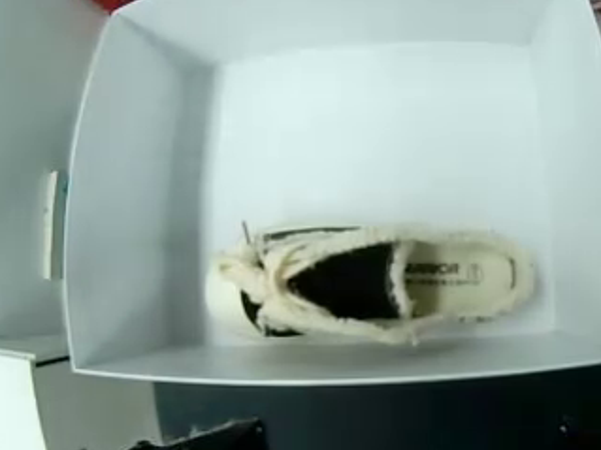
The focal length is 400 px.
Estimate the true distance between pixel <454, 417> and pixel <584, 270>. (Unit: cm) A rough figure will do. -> Around 17 centimetres
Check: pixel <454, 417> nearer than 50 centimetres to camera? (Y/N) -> Y
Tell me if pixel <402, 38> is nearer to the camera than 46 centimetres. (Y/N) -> Y
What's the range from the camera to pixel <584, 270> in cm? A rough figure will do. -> Around 23 centimetres
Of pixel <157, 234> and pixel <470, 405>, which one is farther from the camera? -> Pixel <157, 234>
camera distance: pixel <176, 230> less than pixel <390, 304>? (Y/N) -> N
